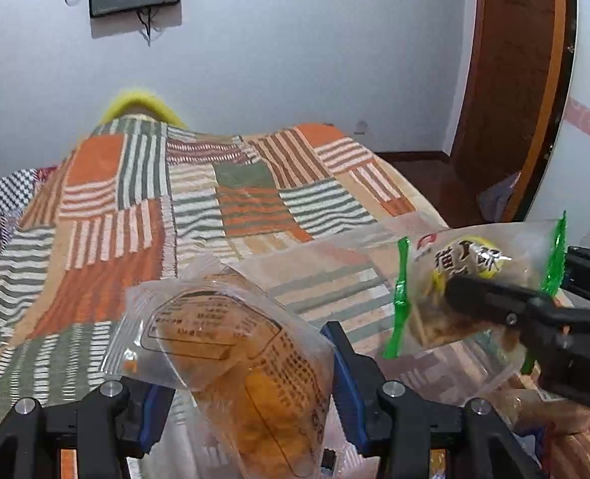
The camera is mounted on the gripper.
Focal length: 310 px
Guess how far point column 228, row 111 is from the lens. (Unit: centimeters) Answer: Roughly 143.6 cm from the viewpoint.
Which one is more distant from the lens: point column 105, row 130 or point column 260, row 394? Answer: Point column 105, row 130 is more distant.
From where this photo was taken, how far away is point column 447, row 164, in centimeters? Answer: Depth: 216.6 cm.
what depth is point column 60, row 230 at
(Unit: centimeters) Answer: I'd say 41.5 cm.
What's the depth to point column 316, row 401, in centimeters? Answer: Roughly 8.8 cm.
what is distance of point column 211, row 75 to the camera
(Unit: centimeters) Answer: Approximately 128.2 cm.
